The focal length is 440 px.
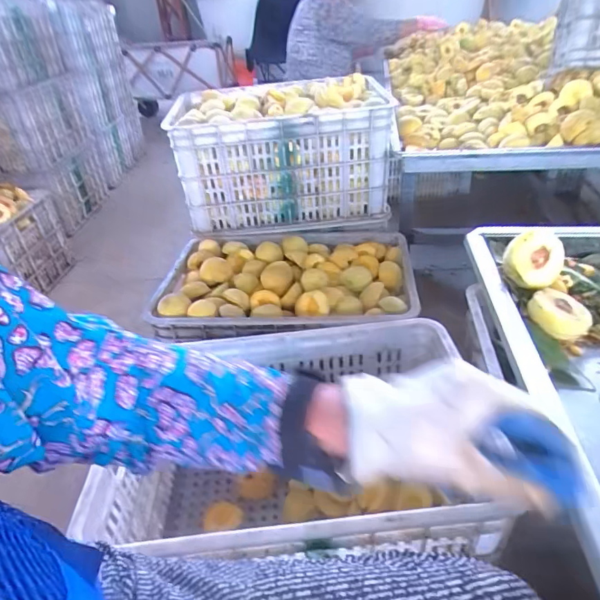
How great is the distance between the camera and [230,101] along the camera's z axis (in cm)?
116.9

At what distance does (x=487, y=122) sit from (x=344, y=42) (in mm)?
1478

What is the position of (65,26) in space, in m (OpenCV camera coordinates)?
(-1.042, -1.214, 1.947)

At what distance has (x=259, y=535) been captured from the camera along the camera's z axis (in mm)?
474

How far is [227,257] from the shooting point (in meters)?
1.028

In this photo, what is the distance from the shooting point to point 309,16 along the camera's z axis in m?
2.123

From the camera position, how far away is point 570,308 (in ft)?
1.626

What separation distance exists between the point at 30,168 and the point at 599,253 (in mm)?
1848

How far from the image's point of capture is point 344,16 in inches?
79.23

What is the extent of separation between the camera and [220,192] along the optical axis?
3.501 ft

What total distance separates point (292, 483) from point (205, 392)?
22.40 inches

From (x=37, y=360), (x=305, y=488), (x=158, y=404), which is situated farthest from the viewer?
(x=305, y=488)

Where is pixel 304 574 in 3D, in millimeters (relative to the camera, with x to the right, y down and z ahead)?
(4, 220, 351)

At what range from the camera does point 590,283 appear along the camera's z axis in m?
0.551

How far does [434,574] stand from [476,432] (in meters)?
0.161

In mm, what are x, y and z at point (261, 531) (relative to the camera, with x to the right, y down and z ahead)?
(-42, 251, 476)

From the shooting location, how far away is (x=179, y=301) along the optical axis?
2.814 ft

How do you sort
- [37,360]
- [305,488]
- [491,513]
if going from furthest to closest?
[305,488]
[491,513]
[37,360]

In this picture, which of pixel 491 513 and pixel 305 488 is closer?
pixel 491 513

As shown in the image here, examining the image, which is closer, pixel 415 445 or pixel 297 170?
pixel 415 445

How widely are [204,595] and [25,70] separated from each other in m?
1.995

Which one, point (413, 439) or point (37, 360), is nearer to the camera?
point (37, 360)

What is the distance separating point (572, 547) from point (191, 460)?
22.88 inches
